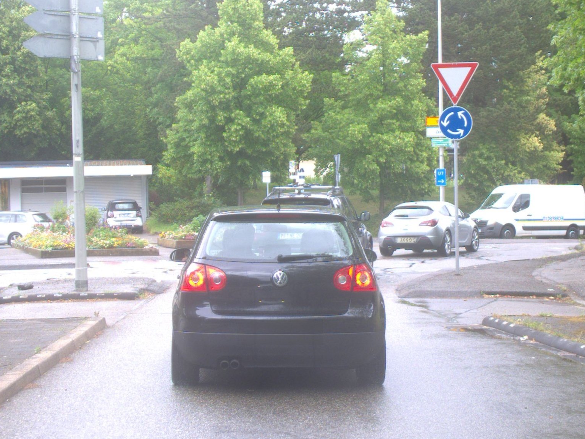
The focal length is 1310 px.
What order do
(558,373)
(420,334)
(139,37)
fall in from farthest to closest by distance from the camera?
(139,37), (420,334), (558,373)

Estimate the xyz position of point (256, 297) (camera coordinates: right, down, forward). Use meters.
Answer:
(-0.27, 0.58, 9.81)

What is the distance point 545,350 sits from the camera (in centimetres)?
1419

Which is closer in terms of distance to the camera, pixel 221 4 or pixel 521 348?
pixel 521 348

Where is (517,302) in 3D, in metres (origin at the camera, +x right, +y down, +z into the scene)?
(3.27, 1.19, 19.09)

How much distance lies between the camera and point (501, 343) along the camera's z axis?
45.9 feet

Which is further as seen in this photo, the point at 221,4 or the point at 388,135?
the point at 221,4

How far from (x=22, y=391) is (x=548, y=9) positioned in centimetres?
6230

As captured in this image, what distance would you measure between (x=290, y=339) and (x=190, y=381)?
38.5 inches

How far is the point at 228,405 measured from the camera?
9691 mm

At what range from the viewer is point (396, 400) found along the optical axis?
10.1 metres

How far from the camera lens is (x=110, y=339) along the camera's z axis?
14097 mm

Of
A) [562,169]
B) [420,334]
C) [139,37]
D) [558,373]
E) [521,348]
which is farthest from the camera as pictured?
[139,37]

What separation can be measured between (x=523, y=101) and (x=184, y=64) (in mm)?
18318

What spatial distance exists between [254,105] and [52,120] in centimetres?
2460

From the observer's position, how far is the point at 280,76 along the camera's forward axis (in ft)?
185

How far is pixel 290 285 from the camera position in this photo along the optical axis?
981cm

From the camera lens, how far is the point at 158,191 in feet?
219

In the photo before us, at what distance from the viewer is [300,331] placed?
9.77 meters

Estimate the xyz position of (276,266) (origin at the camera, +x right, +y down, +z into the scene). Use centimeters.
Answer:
(-12, 35, 985)

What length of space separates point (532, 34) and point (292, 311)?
5717 centimetres

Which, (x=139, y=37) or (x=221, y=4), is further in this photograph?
(x=139, y=37)

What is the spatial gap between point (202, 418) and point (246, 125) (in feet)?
155
